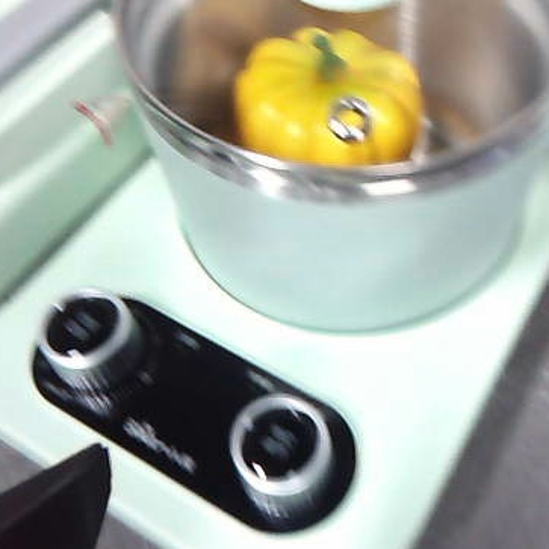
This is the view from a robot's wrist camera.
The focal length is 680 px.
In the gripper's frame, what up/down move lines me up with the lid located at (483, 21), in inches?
up: 3.0

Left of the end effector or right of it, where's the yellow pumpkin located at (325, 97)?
left

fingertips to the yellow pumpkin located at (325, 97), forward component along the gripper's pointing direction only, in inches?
6.8

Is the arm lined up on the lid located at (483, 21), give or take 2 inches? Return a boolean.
False

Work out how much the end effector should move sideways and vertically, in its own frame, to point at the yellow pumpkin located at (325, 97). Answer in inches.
left: 0.4, up: 1.9

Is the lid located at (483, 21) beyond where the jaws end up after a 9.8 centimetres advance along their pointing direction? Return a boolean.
True

